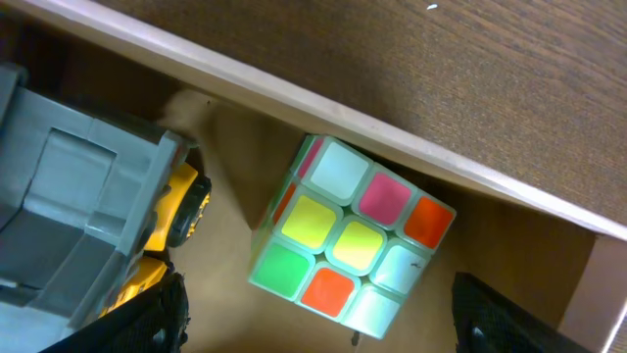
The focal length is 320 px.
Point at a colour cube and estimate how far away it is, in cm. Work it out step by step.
Pixel: (354, 226)
Opposite edges: (308, 309), (385, 168)
Size in pixels = √((385 − 308)² + (309 − 168)²) = 161 px
Physical size ≈ 5.8 cm
Depth = focal length × physical size / size in pixels = 320 × 5.8 / 161 = 11.5 cm
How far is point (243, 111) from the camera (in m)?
0.154
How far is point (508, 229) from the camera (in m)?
0.111
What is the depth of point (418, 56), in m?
0.165
